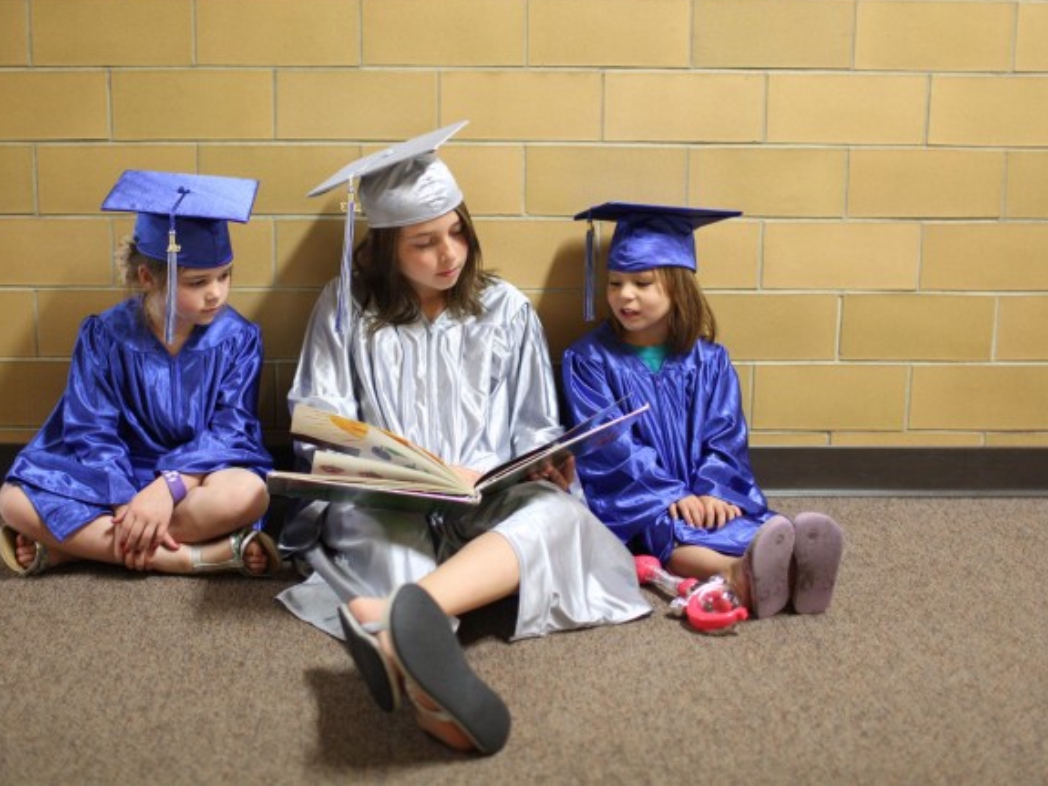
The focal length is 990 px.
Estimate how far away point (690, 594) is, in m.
1.853
